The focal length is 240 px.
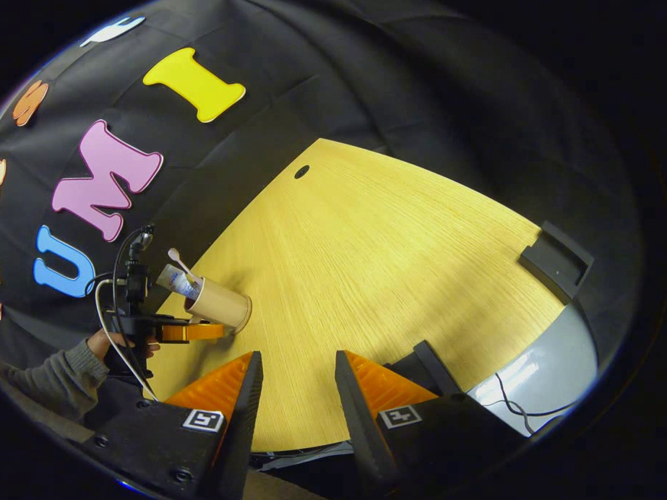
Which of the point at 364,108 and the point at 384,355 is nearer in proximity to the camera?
the point at 384,355

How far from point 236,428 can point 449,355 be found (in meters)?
0.164

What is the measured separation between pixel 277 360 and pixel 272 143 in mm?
648

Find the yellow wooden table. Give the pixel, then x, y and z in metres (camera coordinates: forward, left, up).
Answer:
(372,262), at (0.270, -0.046, -0.016)

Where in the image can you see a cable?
(517, 410)

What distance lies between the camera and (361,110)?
595 mm

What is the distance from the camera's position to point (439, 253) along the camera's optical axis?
21.8cm

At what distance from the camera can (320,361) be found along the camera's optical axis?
0.230 m

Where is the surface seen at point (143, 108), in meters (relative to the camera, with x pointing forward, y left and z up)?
(0.342, 0.467, 0.446)

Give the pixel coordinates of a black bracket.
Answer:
[556, 259]

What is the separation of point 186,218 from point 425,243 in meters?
0.689

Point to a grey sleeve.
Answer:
(69, 378)

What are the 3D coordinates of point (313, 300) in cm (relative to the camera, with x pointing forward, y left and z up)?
(29.4, 2.4, -7.5)

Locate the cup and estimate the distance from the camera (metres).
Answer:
[218, 303], 0.322 metres

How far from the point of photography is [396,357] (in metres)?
0.183

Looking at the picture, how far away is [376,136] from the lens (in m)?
0.650

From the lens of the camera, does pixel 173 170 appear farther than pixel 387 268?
Yes

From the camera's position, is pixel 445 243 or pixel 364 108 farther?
pixel 364 108

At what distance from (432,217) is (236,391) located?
0.256m

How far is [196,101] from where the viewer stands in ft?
1.380

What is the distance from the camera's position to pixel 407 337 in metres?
0.190

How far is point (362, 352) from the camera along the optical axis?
0.208 meters
